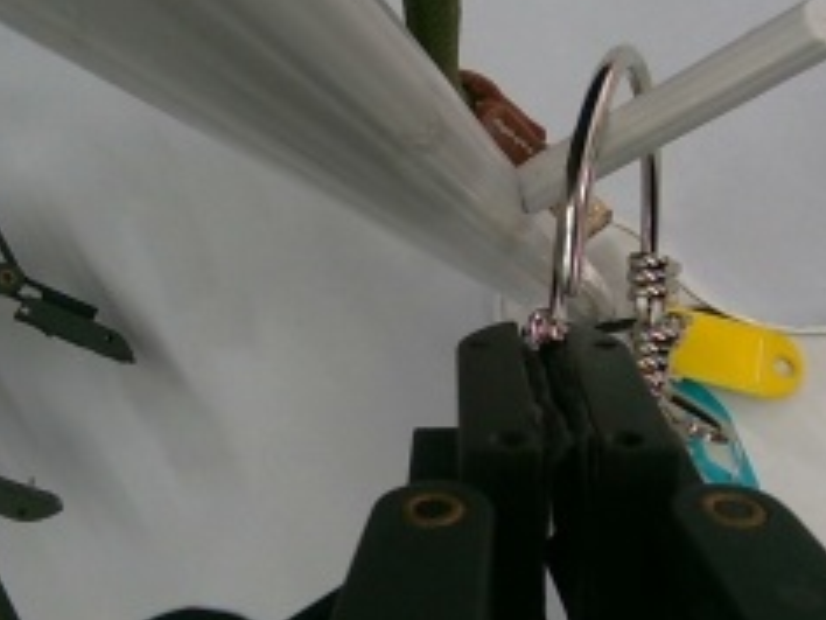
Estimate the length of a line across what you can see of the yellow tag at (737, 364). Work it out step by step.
True span ≈ 2.0 cm
Endpoints: (730, 392), (749, 324)
Apparent span = √((749 - 730)² + (392 - 324)²) = 71 px
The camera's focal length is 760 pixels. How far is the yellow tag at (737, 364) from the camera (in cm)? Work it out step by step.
Distance = focal length × true span / apparent span = 760 × 2.0 / 71 = 21.4 cm
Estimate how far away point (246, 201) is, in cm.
29.9
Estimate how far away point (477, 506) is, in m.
0.072
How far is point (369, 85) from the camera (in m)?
0.070
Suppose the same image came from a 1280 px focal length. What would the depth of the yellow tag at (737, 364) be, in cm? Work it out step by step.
Distance = focal length × true span / apparent span = 1280 × 2.0 / 71 = 36.1 cm
